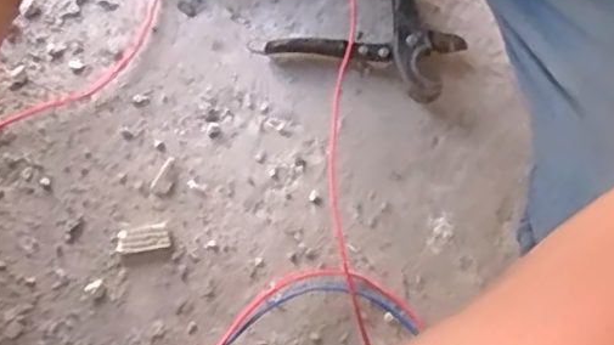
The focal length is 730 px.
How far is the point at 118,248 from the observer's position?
624 millimetres

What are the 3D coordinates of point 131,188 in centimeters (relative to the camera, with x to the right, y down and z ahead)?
(-15.5, 1.5, 64.0)

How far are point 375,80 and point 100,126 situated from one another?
25.6cm

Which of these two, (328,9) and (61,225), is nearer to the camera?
(61,225)

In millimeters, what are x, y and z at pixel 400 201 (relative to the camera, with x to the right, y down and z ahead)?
(82, 25, 666)

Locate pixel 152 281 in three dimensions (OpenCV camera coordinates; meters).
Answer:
(-0.131, 0.092, 0.623)

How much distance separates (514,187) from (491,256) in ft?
0.22

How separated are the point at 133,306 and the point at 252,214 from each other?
128mm

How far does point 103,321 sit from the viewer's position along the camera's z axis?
0.61 metres

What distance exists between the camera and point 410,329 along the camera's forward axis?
63.7 centimetres

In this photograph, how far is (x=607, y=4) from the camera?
1.161ft

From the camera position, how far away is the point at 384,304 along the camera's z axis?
641 mm

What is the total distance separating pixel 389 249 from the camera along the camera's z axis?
2.143 ft

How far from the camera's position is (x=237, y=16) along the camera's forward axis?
0.69 meters

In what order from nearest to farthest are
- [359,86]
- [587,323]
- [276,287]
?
[587,323], [276,287], [359,86]

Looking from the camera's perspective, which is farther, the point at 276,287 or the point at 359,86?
the point at 359,86

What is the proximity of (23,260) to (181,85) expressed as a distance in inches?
8.18

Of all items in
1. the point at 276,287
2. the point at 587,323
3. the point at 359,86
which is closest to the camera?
the point at 587,323

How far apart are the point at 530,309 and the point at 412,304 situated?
16.95 inches

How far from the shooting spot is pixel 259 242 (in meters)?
0.64

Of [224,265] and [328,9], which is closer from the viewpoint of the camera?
[224,265]

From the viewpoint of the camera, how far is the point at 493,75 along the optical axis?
2.336ft

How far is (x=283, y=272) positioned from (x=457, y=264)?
0.499ft
